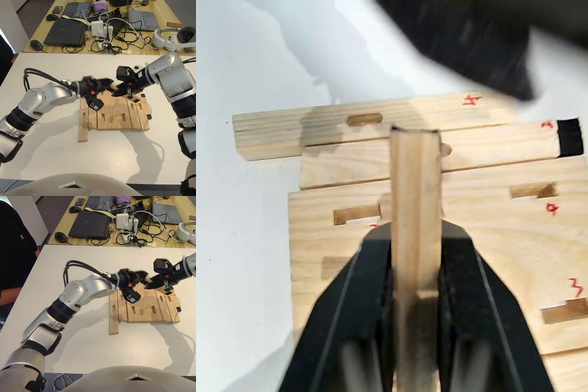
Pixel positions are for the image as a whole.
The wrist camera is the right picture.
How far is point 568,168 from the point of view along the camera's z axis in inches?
7.21

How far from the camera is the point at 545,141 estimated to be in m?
0.192

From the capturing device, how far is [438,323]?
63mm

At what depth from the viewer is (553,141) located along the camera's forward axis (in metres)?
0.191

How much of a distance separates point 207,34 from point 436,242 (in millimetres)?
341

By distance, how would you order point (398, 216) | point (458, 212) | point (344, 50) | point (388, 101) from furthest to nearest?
1. point (344, 50)
2. point (388, 101)
3. point (458, 212)
4. point (398, 216)

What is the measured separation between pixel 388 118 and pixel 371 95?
4.6 centimetres

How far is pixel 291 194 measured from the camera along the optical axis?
0.195 m

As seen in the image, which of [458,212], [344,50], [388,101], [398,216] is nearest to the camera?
[398,216]

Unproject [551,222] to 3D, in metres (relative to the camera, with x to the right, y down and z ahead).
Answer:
(0.117, 0.019, 0.173)

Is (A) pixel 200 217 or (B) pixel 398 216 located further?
(A) pixel 200 217

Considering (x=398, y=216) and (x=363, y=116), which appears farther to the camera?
(x=363, y=116)

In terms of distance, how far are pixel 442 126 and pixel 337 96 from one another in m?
0.106

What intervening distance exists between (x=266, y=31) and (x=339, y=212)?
0.215 m

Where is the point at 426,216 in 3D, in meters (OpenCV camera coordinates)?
(0.009, 0.005, 0.062)

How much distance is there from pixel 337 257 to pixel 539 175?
16.4cm

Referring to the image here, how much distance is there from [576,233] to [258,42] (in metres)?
0.337

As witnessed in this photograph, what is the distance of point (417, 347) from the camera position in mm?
66

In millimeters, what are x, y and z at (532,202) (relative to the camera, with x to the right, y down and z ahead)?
(105, 5, 178)

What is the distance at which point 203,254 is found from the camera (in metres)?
0.212

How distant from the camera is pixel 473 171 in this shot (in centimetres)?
18.8

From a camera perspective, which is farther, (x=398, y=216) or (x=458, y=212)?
(x=458, y=212)

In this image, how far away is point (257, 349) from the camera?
0.622 feet
